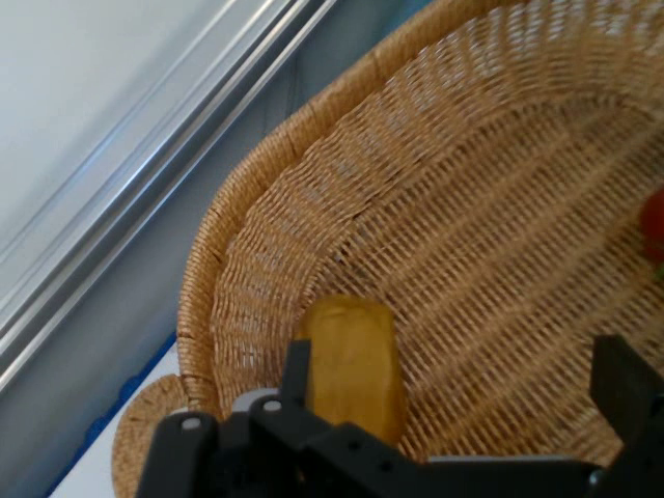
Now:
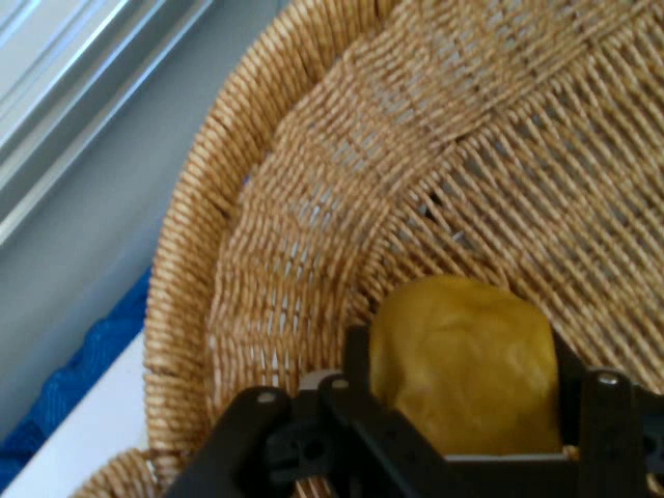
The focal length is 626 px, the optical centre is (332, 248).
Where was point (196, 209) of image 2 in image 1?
[203, 254]
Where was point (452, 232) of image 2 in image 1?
[353, 268]
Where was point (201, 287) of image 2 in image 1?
[206, 296]
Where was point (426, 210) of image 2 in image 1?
[338, 257]
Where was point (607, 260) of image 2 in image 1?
[436, 277]
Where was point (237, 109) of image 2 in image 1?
[223, 204]
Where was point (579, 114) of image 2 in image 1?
[418, 199]
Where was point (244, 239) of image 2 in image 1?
[230, 274]
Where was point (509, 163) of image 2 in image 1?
[382, 228]
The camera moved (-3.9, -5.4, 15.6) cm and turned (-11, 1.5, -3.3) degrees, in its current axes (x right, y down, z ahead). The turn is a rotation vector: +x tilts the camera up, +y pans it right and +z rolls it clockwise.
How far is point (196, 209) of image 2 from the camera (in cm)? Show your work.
In image 1: (203, 254)
Lens distortion: small
Without the rotation = (203, 254) rotated by (11, -1.5, 3.3) degrees = (187, 124)
Disparity in y = 124 - 209 = -85 px
Pixels from centre = 124 - 248 = -124 px
Depth = (focal length * move down - pixels from centre * move ahead) / disparity = (626 * (-5.4) - (-124) * 15.6) / (-85) = (-3380.4 - (-1934.4)) / (-85) = -1446 / (-85) = 17.0 cm
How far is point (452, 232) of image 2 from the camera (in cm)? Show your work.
In image 1: (353, 268)
Lens distortion: small
Without the rotation = (353, 268) rotated by (11, -1.5, 3.3) degrees = (339, 148)
Disparity in x = 339 - 452 = -113 px
Pixels from centre = 339 - 332 = 7 px
Depth = (focal length * move right - pixels from centre * move ahead) / disparity = (626 * (-3.9) - 7 * 15.6) / (-113) = (-2441.4 - 109.2) / (-113) = -2550.6 / (-113) = 22.6 cm
